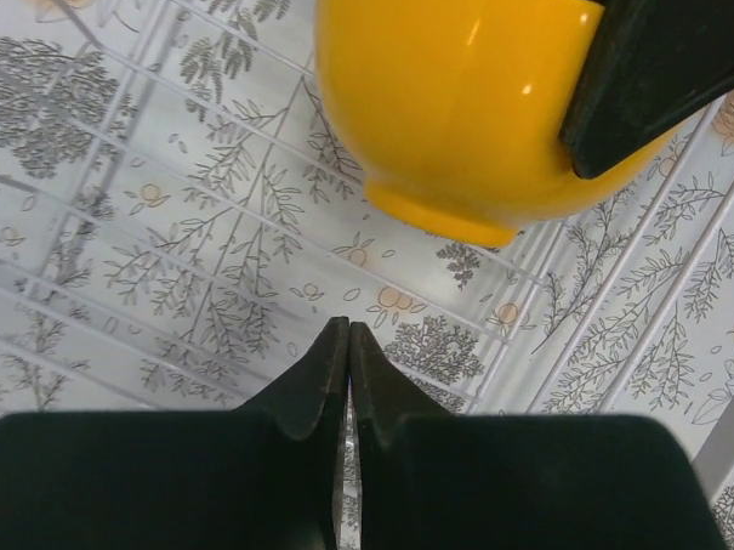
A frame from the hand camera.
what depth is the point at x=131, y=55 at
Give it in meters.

0.196 meters.

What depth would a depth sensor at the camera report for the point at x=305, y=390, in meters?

0.089 meters.

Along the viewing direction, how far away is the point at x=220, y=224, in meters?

0.212 meters.

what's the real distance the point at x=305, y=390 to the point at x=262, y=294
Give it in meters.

0.137 meters.

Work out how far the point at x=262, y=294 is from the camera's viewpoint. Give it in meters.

0.220 meters.

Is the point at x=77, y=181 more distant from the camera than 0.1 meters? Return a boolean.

True

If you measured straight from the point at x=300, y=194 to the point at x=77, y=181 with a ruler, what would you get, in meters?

0.097 meters.

